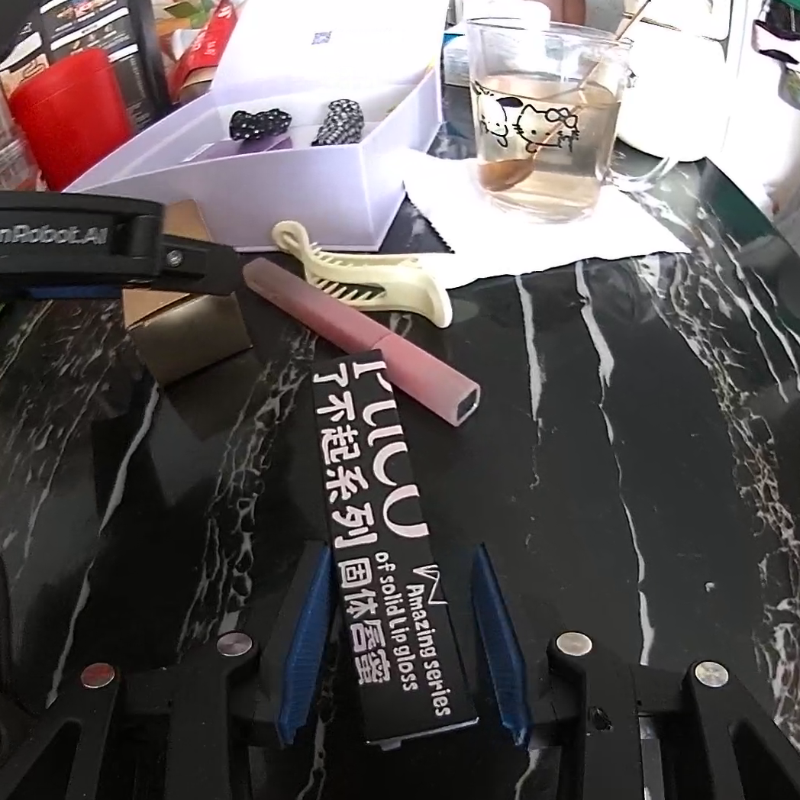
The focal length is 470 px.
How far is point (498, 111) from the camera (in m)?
0.186
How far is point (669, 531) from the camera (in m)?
0.129
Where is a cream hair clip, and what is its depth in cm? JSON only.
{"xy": [369, 275], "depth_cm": 18.2}
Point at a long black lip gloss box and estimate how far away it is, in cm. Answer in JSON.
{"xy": [384, 543], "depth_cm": 11.5}
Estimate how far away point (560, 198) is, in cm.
21.4
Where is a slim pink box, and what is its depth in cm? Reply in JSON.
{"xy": [369, 337], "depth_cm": 17.0}
